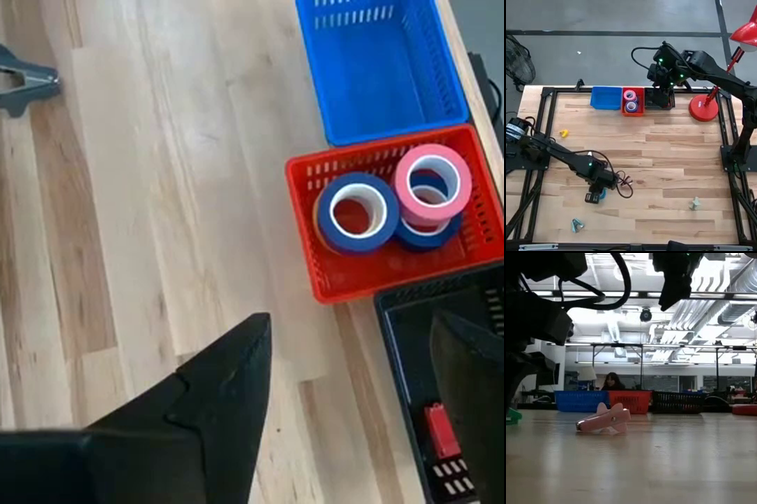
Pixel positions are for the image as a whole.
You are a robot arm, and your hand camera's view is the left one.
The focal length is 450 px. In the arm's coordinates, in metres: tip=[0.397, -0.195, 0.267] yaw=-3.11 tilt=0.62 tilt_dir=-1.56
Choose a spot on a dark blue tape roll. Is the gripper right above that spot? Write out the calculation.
Dark blue tape roll: pixel (357, 215)
Where the gripper would land: (322, 357)
Gap right in the picture ≈ 0.031 m
Gap up in the picture ≈ 0.122 m
Picture right, in the arm's axes = (cos(yaw), sin(yaw)) = (cos(-3.11), sin(-3.11)) = (-1.000, -0.032)
Picture up, in the arm's axes = (-sin(yaw), cos(yaw)) = (0.032, -1.000)
Move = gap right × picture right + gap up × picture up = 0.031 × (-1.000, -0.032) + 0.122 × (0.032, -1.000) = (-0.027, -0.123) m
New position = tip + move = (0.397, -0.195) + (-0.027, -0.123) = (0.370, -0.318) m
Length of the move = √((-0.027)² + (-0.123)²) = 0.126 m
Lined up (within 0.02 m)? 0.126 ≥ 0.02, so no
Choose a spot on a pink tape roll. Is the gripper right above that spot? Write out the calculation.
Pink tape roll: pixel (433, 182)
Where the gripper would land: (322, 357)
Gap right in the picture ≈ 0.092 m
Gap up in the picture ≈ 0.143 m
Picture right, in the arm's axes = (cos(yaw), sin(yaw)) = (cos(-3.11), sin(-3.11)) = (-1.000, -0.032)
Picture up, in the arm's axes = (-sin(yaw), cos(yaw)) = (0.032, -1.000)
Move = gap right × picture right + gap up × picture up = 0.092 × (-1.000, -0.032) + 0.143 × (0.032, -1.000) = (-0.087, -0.146) m
New position = tip + move = (0.397, -0.195) + (-0.087, -0.146) = (0.310, -0.341) m
Length of the move = √((-0.087)² + (-0.146)²) = 0.170 m
Lined up (within 0.02 m)? 0.170 ≥ 0.02, so no
